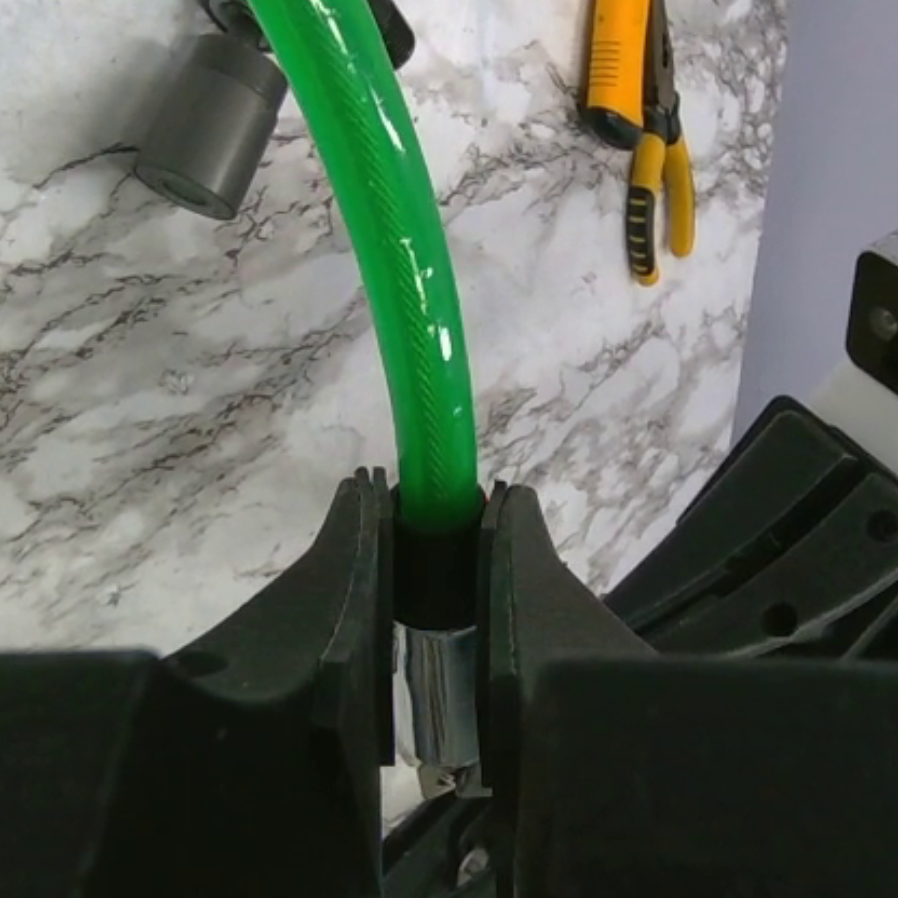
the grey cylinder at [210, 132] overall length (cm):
4.6
